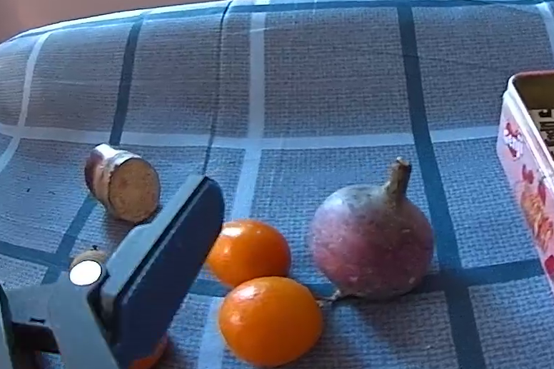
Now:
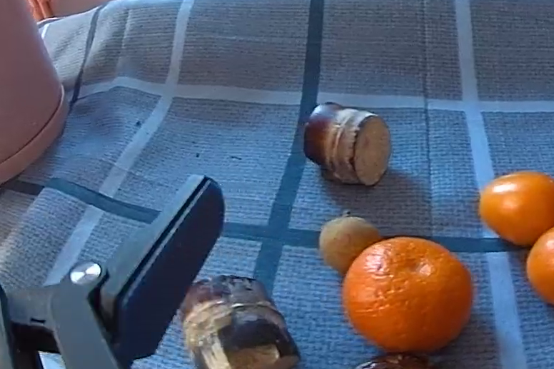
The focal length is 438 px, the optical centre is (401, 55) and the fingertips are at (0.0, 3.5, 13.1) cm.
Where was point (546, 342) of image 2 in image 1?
out of view
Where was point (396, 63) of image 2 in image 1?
[191, 101]
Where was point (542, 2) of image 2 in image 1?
[342, 27]
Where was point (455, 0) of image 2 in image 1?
[250, 33]
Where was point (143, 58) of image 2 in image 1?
[4, 103]
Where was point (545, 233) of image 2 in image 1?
[240, 285]
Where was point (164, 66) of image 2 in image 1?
[17, 110]
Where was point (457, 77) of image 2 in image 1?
[245, 113]
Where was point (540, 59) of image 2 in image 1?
[335, 90]
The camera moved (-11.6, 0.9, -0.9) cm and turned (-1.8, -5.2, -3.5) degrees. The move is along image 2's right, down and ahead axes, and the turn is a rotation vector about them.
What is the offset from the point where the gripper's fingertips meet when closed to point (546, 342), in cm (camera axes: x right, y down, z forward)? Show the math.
Same point in image 1: out of view, so can't triangulate
Depth ≈ 13.9 cm
Right of the camera ≈ 5.7 cm
Down from the camera ≈ 11.4 cm
From the fingertips = (right, down, depth) - fingertips = (5.7, 11.4, 13.9) - (0.0, 3.5, 13.1) = (5.7, 7.9, 0.8) cm
Would the fingertips close on that exact spot? no
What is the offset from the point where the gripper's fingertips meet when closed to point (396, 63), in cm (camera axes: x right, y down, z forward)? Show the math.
Same point in image 1: (191, 101)
Lens distortion: too large to triangulate
Depth ≈ 29.4 cm
Right of the camera = (x - centre x) · depth / focal length = (396 - 401) · 29.4 / 438 = -0.3 cm
Down from the camera = (y - centre y) · depth / focal length = (63 - 55) · 29.4 / 438 = 0.5 cm
From the fingertips = (right, down, depth) - fingertips = (-0.3, 0.5, 29.4) - (0.0, 3.5, 13.1) = (-0.3, -3.0, 16.3) cm
Would the fingertips close on that exact spot? no
